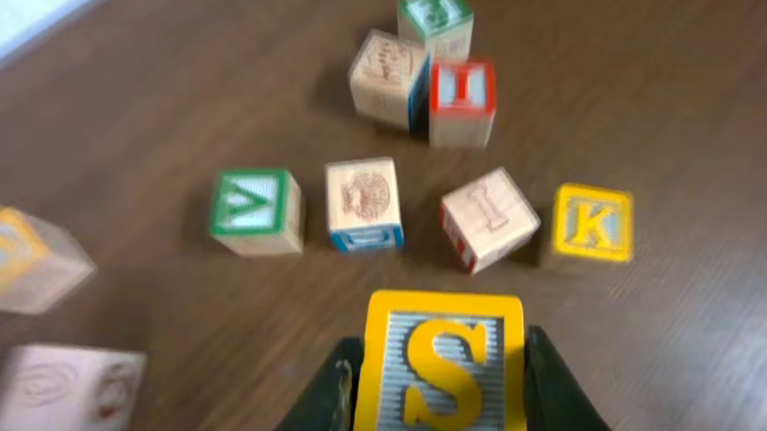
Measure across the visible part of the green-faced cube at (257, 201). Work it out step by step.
Real span: about 3.9 cm
Endpoints: (257, 169), (257, 254)
Span in pixels = 254 - 169 = 85 px
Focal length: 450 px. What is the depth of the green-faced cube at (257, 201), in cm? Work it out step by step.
Distance from the camera = focal length * real span / span in pixels = 450 * 3.9 / 85 = 20.6 cm
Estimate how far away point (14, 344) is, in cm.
19.9
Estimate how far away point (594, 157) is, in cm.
23.4
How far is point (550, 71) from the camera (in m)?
0.255
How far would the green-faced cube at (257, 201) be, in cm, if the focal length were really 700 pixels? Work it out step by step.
Distance from the camera = focal length * real span / span in pixels = 700 * 3.9 / 85 = 32.1 cm
